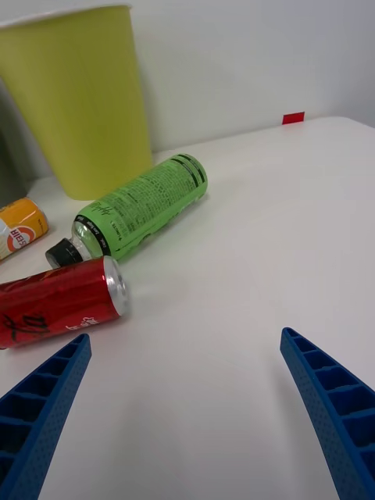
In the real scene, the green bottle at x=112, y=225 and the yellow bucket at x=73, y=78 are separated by 21.1 centimeters, point to point.
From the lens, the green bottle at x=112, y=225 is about 29.5 centimeters away.
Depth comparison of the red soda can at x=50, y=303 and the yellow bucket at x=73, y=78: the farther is the yellow bucket.
